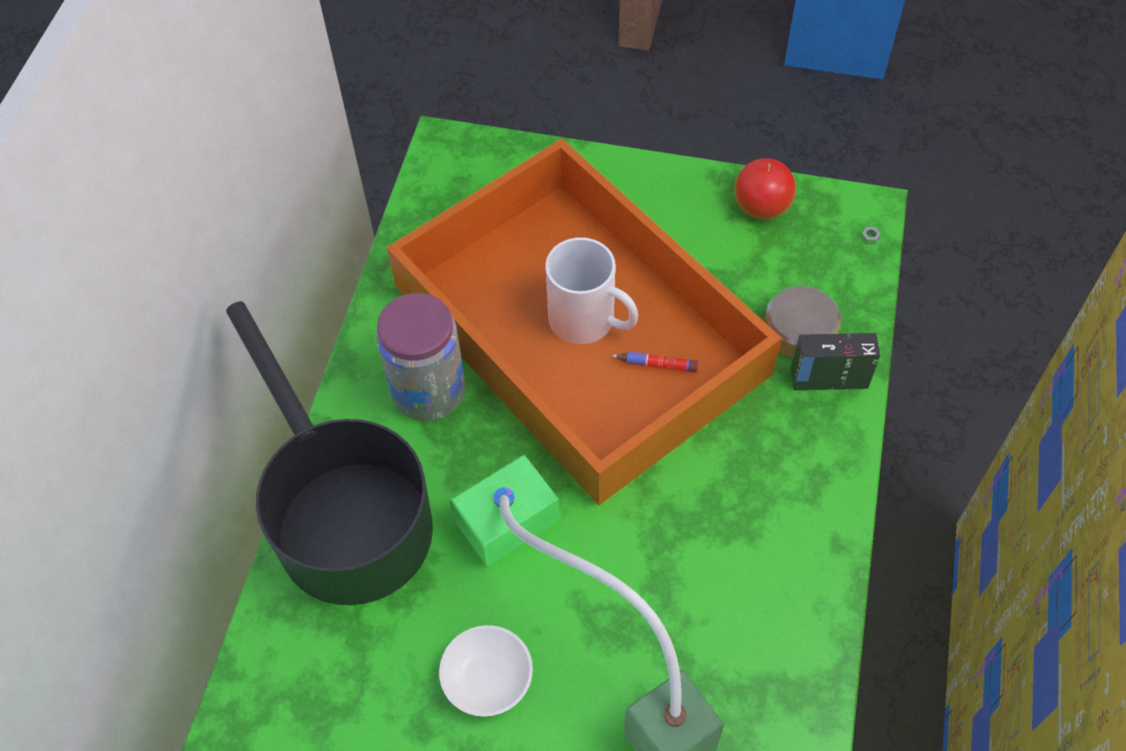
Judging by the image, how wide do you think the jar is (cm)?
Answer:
~8 cm
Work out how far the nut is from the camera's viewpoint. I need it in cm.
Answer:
~154 cm
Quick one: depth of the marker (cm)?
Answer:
~143 cm
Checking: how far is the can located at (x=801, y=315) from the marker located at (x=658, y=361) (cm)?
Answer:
~17 cm
